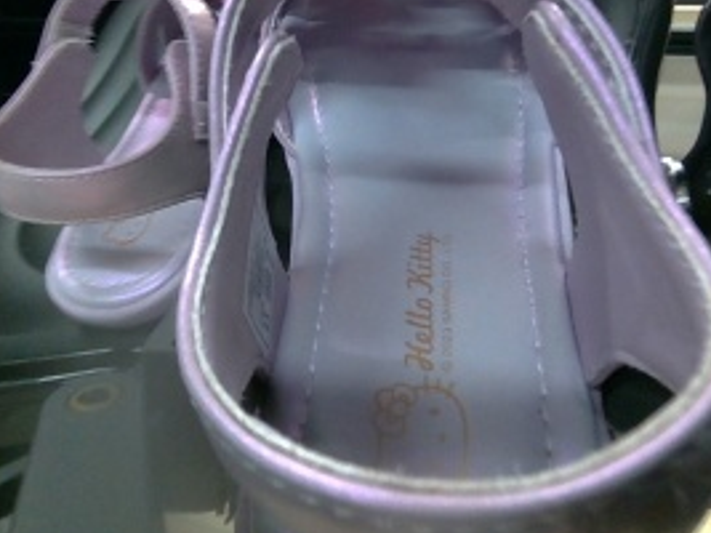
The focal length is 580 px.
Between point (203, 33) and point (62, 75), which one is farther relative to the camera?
point (62, 75)

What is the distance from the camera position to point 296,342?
0.308 ft

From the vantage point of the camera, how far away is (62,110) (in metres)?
0.184

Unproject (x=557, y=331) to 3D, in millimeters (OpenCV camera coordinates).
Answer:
(32, 10, 90)

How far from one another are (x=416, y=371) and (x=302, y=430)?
19 millimetres

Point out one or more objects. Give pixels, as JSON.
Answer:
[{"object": "lilac sandal", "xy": [446, 262]}]

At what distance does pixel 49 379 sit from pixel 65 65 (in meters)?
0.096

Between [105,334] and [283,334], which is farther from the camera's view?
[105,334]

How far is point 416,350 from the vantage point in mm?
91

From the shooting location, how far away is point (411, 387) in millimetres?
88

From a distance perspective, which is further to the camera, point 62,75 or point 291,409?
point 62,75

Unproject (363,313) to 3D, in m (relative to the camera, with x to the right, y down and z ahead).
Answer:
(0.001, 0.008, 0.095)

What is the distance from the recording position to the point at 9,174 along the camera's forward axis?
14.1 cm

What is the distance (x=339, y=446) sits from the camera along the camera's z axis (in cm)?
8.5

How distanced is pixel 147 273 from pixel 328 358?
0.099 m

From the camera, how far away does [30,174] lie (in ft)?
0.462

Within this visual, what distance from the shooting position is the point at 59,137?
0.602ft
